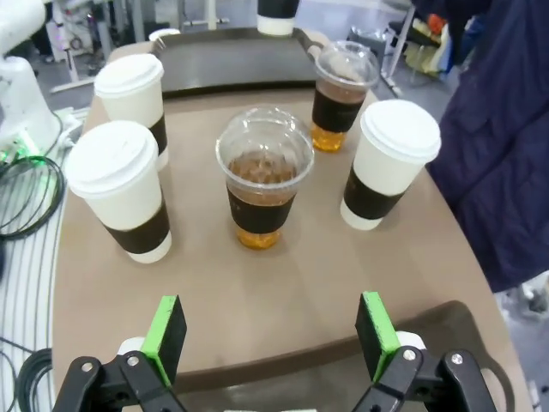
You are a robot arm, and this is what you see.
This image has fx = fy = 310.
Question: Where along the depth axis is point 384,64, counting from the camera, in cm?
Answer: 245.6 centimetres

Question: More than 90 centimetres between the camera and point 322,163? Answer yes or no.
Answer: no

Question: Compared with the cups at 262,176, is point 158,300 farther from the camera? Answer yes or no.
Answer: yes

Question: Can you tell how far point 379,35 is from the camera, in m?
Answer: 2.011 metres

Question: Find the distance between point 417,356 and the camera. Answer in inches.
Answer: 3.4 inches

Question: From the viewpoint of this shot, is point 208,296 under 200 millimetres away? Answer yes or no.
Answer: no

